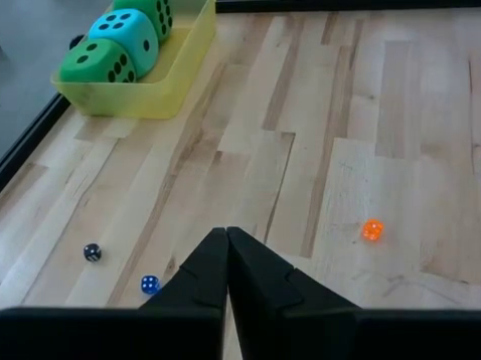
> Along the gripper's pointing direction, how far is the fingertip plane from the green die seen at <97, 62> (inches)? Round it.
Approximately 14 inches
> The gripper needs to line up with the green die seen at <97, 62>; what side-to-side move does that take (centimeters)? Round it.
Left 14 centimeters
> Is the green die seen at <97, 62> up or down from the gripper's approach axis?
Up
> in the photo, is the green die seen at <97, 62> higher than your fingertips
Yes
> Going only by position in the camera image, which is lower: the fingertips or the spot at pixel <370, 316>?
The spot at pixel <370, 316>
